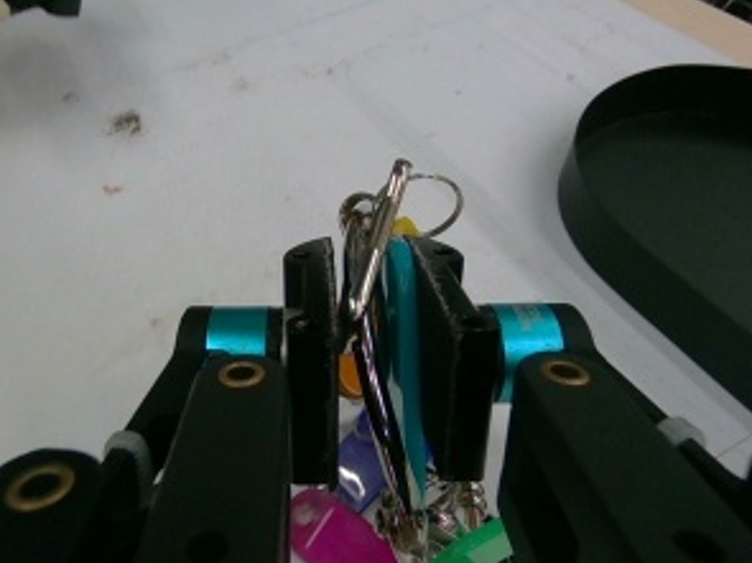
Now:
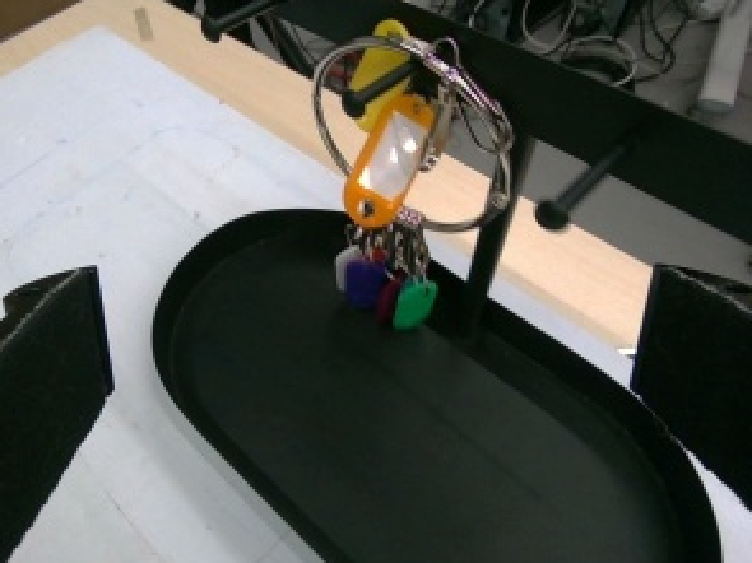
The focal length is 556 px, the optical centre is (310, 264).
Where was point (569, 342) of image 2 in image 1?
out of view
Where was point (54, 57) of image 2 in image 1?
out of view
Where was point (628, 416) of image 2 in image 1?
out of view
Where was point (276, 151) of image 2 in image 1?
[664, 35]
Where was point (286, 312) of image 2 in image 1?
[707, 189]
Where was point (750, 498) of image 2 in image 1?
on the gripper
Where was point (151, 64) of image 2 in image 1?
out of view
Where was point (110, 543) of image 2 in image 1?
hidden
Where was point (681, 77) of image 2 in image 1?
out of view
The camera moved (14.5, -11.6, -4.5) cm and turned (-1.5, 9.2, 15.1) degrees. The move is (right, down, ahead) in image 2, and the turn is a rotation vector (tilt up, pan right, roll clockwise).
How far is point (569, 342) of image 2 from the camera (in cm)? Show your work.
In image 1: out of view, so can't triangulate
Depth by eye ≈ 31.0 cm
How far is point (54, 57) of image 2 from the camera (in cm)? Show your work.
In image 1: out of view, so can't triangulate
Depth by eye ≈ 51.9 cm
